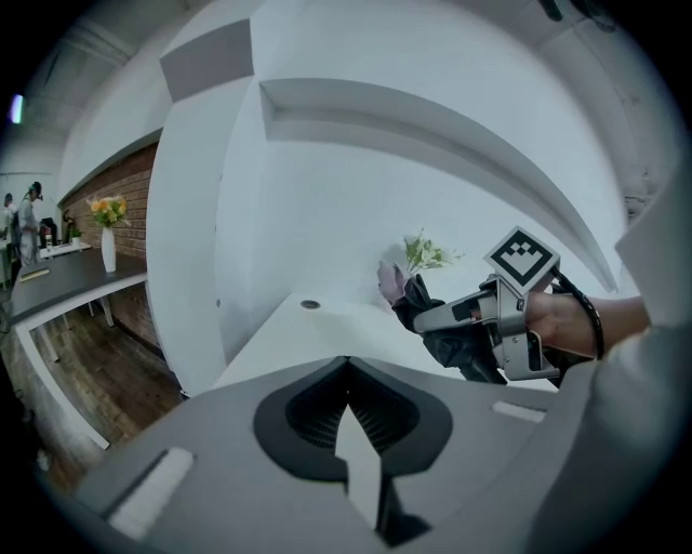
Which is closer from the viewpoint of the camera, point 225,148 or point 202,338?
point 225,148

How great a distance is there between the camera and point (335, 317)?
1.572 ft

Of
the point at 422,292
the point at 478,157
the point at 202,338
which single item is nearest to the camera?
the point at 422,292

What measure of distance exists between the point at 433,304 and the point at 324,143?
0.609m

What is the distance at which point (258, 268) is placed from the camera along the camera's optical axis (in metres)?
0.582

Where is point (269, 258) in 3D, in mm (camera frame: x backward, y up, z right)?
(-573, 69, -284)

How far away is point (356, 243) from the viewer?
0.566 m

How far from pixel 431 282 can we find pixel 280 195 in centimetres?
65.8

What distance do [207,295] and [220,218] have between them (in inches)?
9.08

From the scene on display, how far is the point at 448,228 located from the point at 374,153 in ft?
1.283

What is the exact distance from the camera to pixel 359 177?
513 mm

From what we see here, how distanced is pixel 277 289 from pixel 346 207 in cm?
39.9

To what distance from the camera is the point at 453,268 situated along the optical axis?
0.590m

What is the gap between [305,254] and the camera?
57.2 cm

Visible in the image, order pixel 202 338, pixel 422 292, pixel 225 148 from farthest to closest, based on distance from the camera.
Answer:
pixel 202 338 → pixel 225 148 → pixel 422 292

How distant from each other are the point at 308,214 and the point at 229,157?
30.5cm

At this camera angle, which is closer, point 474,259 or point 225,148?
point 225,148

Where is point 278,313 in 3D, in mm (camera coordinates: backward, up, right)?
(-440, -105, -193)

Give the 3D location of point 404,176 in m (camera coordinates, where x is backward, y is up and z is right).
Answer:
(-0.512, 0.357, 0.210)

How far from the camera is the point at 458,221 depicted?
21.54 inches

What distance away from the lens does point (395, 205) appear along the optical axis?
0.535 meters

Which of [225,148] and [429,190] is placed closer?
[225,148]

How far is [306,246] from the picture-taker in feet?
1.853
